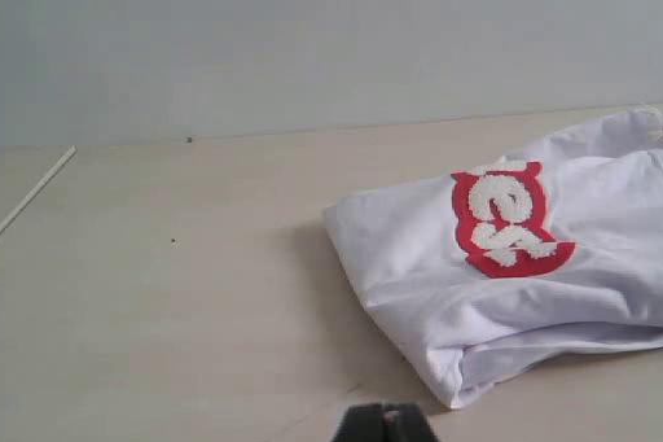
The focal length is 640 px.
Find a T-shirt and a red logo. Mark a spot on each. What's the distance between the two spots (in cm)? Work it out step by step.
T-shirt: at (606, 239), depth ≈ 43.1 cm
Red logo: at (500, 204), depth ≈ 45.8 cm
Gap across the image ≈ 7.1 cm
Depth gap = 45.8 − 43.1 = 2.7 cm
Straight-line distance = √(gap across the image² + depth gap²) = √(7.1² + 2.7²) = 7.6 cm
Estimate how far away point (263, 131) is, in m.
0.68
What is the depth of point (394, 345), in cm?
39.0
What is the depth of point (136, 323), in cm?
43.3
